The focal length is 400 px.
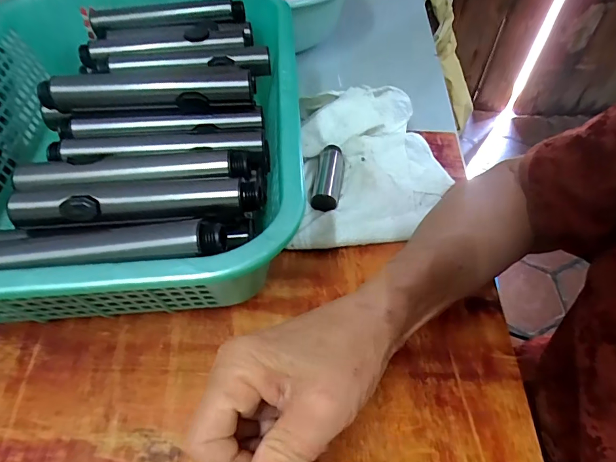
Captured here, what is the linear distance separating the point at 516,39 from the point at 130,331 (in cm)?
198.9

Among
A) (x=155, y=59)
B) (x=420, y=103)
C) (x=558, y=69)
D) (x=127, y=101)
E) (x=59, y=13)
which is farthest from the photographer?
(x=558, y=69)

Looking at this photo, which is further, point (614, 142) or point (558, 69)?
point (558, 69)

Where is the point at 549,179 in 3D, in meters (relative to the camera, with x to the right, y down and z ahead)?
(0.172, -0.037, 0.275)

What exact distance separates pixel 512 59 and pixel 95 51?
1.886m

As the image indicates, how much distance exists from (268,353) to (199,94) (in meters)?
0.204

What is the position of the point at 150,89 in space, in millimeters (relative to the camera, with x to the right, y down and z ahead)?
(-115, -103, 298)

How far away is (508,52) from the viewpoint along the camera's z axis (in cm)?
175.3

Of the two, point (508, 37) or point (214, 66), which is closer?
point (214, 66)

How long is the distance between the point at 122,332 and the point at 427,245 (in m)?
0.234

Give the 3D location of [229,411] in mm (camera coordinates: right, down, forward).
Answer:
(-35, 81, 179)

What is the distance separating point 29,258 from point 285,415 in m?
0.174

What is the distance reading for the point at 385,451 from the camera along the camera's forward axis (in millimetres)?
255

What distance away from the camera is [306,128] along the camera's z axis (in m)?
0.412

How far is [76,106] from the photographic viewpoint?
297 mm

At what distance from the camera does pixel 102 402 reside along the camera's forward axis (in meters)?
0.277

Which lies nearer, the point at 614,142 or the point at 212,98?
the point at 614,142

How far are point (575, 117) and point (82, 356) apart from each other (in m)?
2.028

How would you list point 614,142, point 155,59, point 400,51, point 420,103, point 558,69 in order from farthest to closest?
1. point 558,69
2. point 420,103
3. point 400,51
4. point 155,59
5. point 614,142

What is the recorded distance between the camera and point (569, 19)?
4.974ft

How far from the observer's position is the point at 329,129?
412mm

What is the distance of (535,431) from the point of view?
0.862ft

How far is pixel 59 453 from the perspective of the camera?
0.258 m
